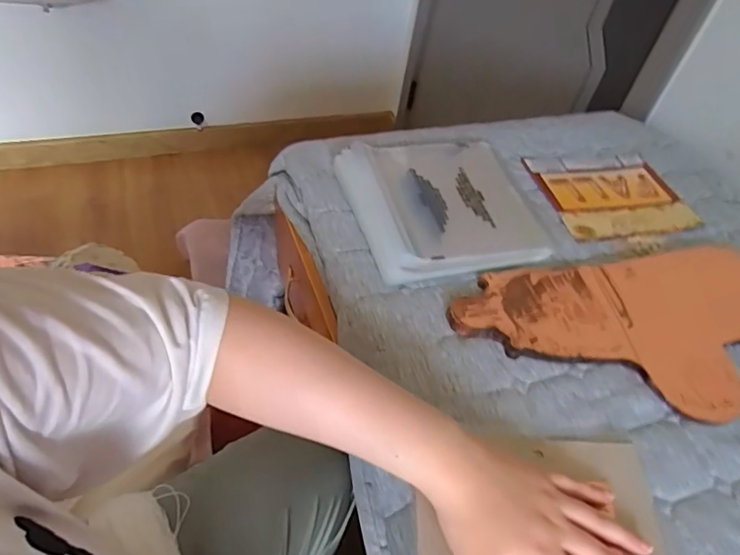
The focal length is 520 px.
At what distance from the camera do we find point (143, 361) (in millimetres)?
343

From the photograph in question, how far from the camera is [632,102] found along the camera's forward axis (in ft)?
3.395

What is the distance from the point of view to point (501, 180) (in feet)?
2.239

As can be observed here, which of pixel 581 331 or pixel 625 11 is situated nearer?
pixel 581 331

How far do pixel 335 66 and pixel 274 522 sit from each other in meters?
1.621

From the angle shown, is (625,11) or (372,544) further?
(625,11)

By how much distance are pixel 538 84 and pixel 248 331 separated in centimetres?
187.1

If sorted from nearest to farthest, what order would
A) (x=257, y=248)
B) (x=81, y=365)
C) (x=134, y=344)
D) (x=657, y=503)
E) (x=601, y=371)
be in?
(x=81, y=365) < (x=134, y=344) < (x=657, y=503) < (x=601, y=371) < (x=257, y=248)

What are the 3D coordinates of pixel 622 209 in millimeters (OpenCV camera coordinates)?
(332, -89, 685)

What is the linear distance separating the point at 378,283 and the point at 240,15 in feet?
4.629

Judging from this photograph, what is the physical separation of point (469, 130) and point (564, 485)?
1.629ft

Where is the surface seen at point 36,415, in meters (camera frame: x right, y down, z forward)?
(-0.178, 0.074, 0.278)

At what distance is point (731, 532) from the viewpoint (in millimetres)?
418

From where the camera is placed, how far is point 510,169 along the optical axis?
718 millimetres

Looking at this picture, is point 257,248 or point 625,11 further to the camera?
point 625,11

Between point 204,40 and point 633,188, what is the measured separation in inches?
57.20

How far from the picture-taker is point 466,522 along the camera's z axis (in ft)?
1.184

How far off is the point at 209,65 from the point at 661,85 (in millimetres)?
1386

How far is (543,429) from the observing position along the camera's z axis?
1.495 ft

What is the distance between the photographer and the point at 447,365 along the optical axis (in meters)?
0.487

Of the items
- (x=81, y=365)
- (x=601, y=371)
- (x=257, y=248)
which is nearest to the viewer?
(x=81, y=365)

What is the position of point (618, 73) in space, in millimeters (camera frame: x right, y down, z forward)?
(509, -418, 1066)

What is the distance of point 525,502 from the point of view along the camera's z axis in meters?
0.373
